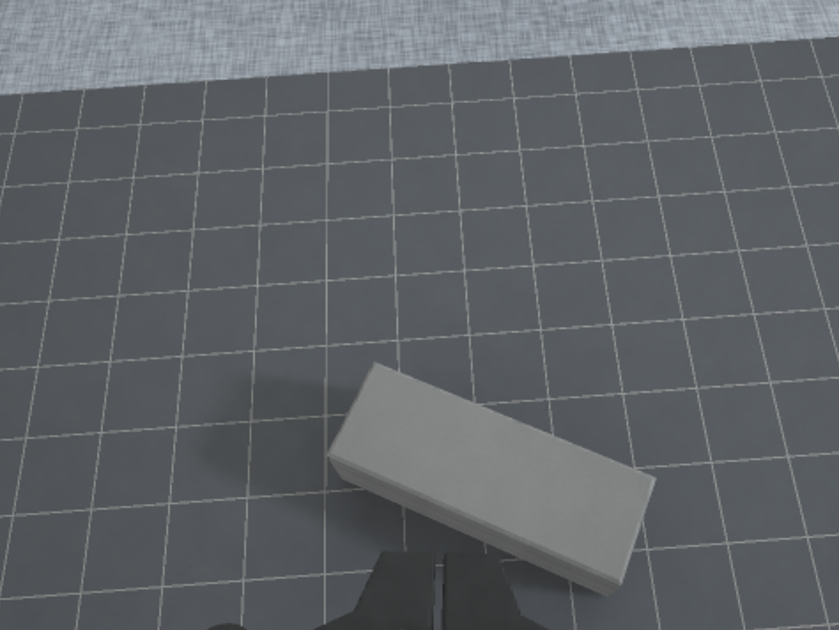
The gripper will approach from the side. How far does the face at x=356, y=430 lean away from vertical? ~90 deg
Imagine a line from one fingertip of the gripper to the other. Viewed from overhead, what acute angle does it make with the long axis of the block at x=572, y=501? ~22 deg
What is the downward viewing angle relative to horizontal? ~67 deg
